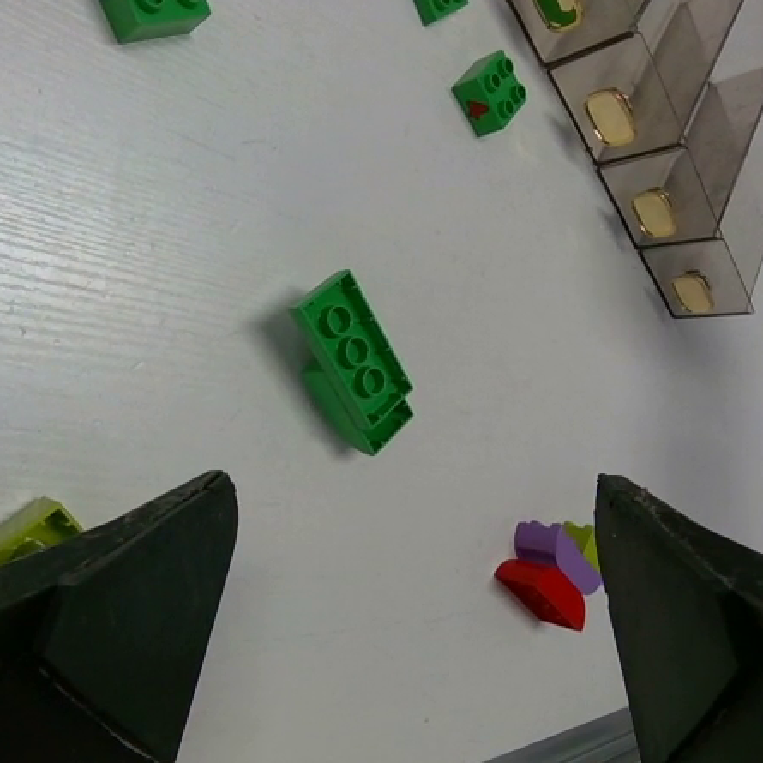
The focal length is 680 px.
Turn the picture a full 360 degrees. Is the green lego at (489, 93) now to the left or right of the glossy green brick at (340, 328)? Right.
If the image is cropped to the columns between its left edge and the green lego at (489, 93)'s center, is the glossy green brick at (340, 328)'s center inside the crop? Yes.
